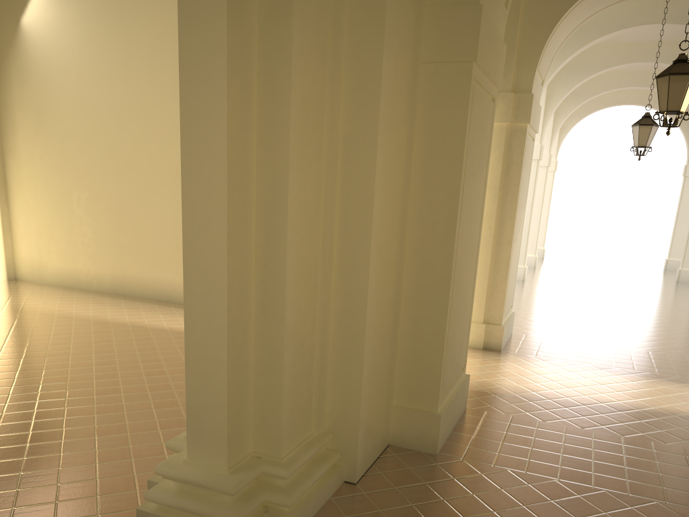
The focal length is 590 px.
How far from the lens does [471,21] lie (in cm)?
523

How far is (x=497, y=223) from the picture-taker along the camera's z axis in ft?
31.8

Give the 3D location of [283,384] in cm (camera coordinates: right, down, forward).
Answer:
(-45, 91, 424)

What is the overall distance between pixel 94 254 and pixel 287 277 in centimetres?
1015

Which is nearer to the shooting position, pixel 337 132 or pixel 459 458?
pixel 337 132

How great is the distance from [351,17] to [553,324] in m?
9.13

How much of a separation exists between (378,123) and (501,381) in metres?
4.83

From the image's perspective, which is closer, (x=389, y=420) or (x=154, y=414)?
(x=389, y=420)

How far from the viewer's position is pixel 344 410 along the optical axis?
4.92 meters

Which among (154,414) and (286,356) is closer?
(286,356)

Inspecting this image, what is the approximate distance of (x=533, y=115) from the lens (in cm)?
968

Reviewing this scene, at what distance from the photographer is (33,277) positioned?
13.8m

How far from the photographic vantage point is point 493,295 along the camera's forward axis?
9800 millimetres

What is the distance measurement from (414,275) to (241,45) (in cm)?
260

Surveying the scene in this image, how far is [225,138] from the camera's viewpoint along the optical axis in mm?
3824

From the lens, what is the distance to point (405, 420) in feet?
18.8

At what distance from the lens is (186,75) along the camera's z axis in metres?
3.89

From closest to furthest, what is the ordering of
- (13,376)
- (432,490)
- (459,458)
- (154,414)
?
(432,490), (459,458), (154,414), (13,376)

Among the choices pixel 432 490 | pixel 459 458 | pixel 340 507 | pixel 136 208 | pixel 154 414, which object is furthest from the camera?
pixel 136 208

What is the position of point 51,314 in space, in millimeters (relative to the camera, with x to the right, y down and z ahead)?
(-5293, 1014, 10652)

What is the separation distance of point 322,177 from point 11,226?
11920mm

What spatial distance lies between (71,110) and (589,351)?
1119cm

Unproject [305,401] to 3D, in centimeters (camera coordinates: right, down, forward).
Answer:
(-31, 114, 462)
